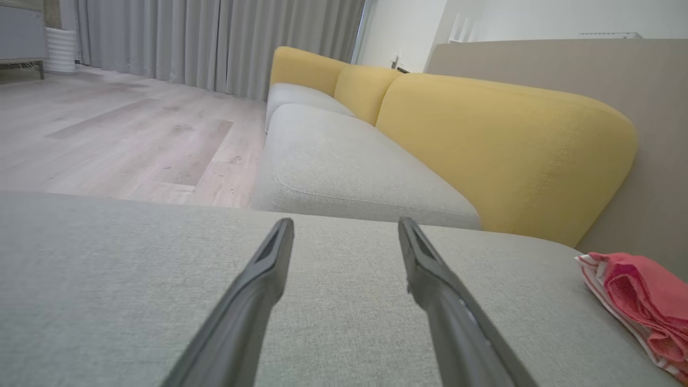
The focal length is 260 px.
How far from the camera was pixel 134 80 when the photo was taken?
8.431ft

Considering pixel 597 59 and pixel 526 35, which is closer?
pixel 597 59

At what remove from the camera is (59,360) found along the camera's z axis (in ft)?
0.448

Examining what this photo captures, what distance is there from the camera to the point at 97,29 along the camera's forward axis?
256.3cm

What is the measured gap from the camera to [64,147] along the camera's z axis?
1.075 metres

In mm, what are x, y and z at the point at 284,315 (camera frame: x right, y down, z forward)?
(-45, 85, 200)

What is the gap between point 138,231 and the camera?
25.5 centimetres

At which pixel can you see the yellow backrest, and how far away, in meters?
[484,140], 0.790 meters

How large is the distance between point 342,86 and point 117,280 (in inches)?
94.54

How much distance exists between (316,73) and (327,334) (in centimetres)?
268.9

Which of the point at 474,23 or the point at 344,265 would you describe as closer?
the point at 344,265

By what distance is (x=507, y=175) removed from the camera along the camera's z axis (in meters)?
0.698

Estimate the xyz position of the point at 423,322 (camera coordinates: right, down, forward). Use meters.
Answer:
(0.069, 0.103, 0.226)

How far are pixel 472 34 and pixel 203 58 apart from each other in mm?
2803

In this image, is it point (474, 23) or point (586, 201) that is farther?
point (474, 23)

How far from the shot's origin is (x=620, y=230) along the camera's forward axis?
685 millimetres

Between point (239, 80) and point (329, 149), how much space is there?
3.007m

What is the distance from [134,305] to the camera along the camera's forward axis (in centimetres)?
17.8
